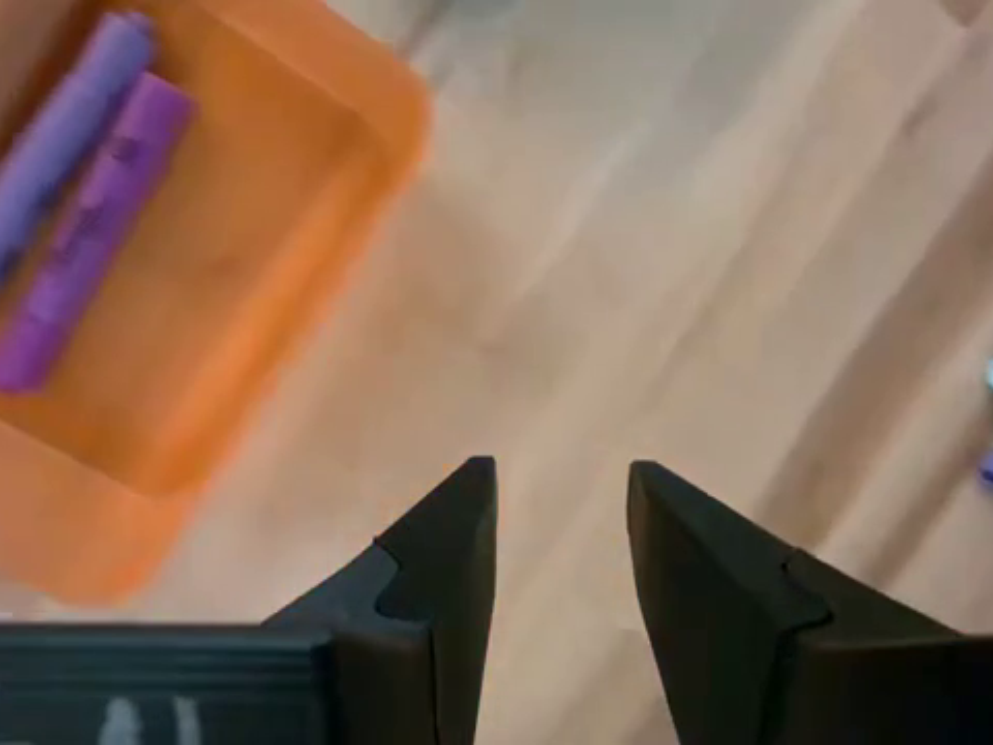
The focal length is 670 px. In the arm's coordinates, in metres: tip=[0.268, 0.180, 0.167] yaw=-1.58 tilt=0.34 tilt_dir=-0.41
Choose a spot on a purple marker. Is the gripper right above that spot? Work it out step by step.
Purple marker: pixel (129, 164)
Spot straight below the gripper: (484, 410)
Offset right in the picture ≈ -0.127 m
Offset up in the picture ≈ 0.090 m
Picture right, in the arm's axes = (cos(yaw), sin(yaw)) = (cos(-1.58), sin(-1.58)) = (-0.009, -1.000)
Picture up, in the arm's axes = (-sin(yaw), cos(yaw)) = (1.000, -0.009)
Move = offset right * picture right + offset up * picture up = -0.127 * (-0.009, -1.000) + 0.090 * (1.000, -0.009) = (0.091, 0.126) m
New position = tip + move = (0.268, 0.180) + (0.091, 0.126) = (0.359, 0.306) m
Distance to move = sqrt(0.091^2 + 0.126^2) = 0.155 m
Lined up (within 0.02 m)? 0.155 >= 0.02, so no
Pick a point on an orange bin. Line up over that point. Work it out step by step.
Orange bin: pixel (46, 479)
Spot straight below the gripper: (484, 410)
Offset right in the picture ≈ -0.166 m
Offset up in the picture ≈ -0.024 m
Picture right, in the arm's axes = (cos(yaw), sin(yaw)) = (cos(-1.58), sin(-1.58)) = (-0.009, -1.000)
Picture up, in the arm's axes = (-sin(yaw), cos(yaw)) = (1.000, -0.009)
Move = offset right * picture right + offset up * picture up = -0.166 * (-0.009, -1.000) + (-0.024) * (1.000, -0.009) = (-0.023, 0.166) m
New position = tip + move = (0.268, 0.180) + (-0.023, 0.166) = (0.245, 0.346) m
Distance to move = sqrt((-0.023)^2 + 0.166^2) = 0.168 m
Lined up before moving (within 0.02 m)? 0.168 >= 0.02, so no
